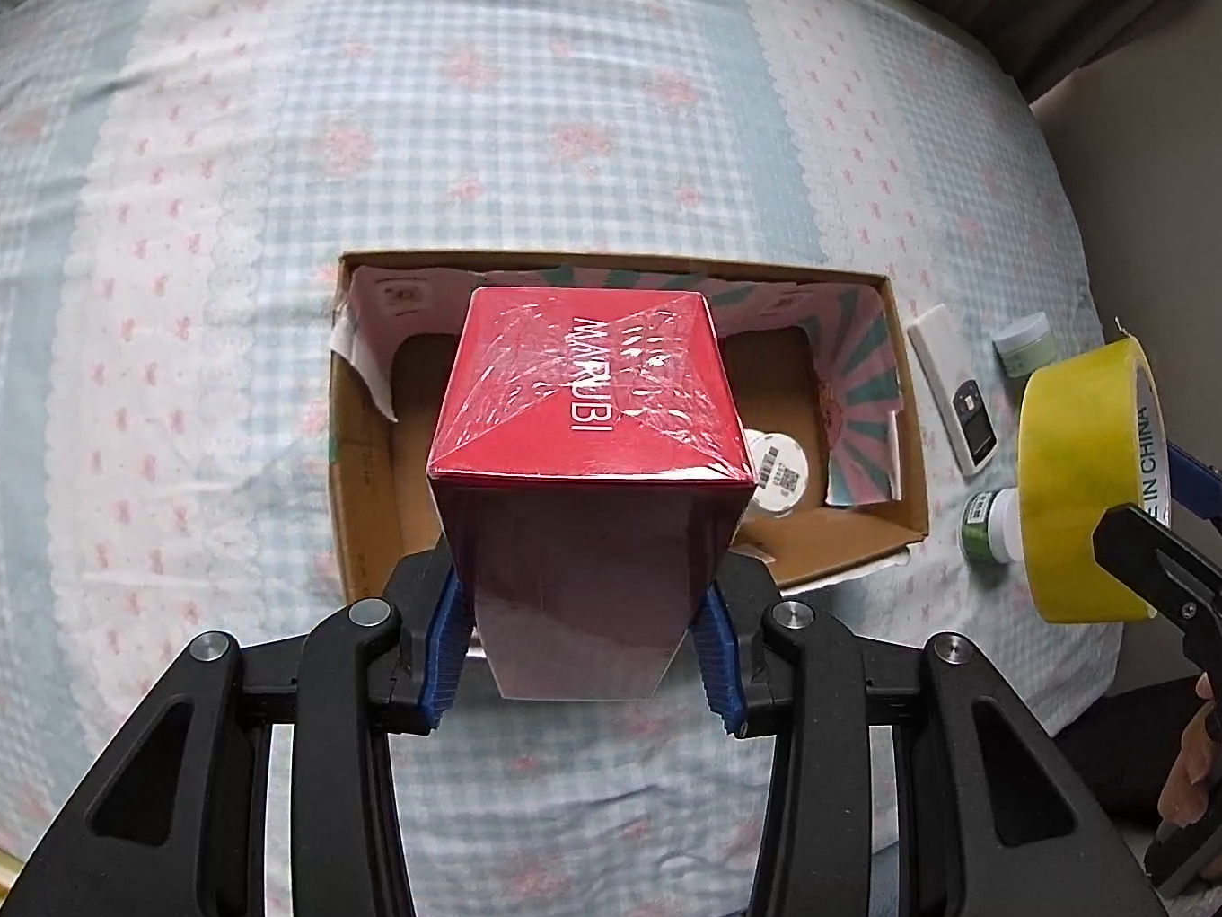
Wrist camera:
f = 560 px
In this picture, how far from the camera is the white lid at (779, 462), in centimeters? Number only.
26
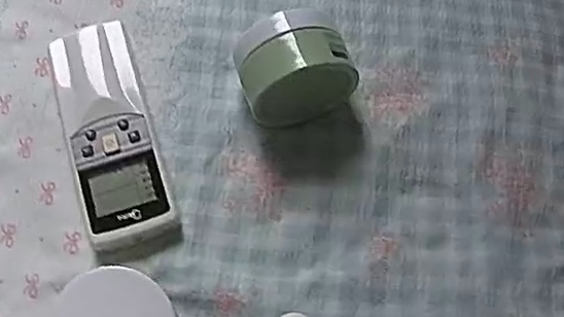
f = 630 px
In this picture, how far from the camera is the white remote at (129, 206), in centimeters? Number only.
36
